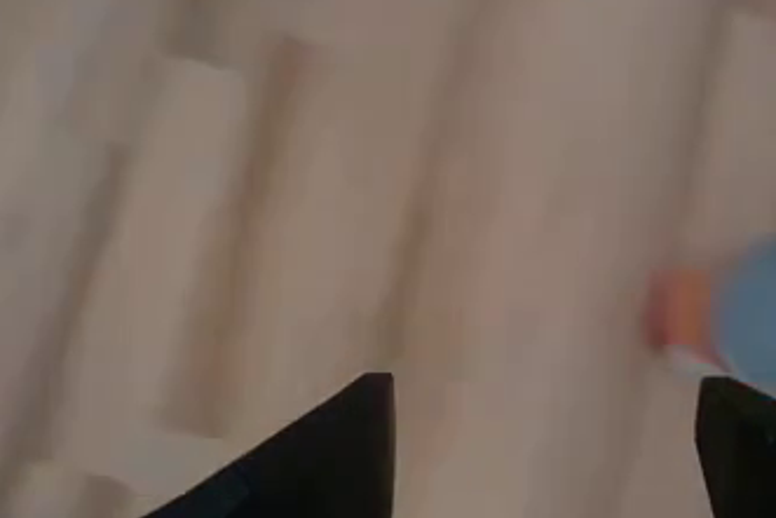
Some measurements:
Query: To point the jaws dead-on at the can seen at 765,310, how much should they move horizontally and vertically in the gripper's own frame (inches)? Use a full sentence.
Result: The sideways and vertical offset from the gripper's axis to the can seen at 765,310 is 4.0 inches to the right and 2.4 inches down.
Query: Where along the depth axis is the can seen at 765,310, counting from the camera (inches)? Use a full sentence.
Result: The can seen at 765,310 has a depth from the camera of 12.3 inches.
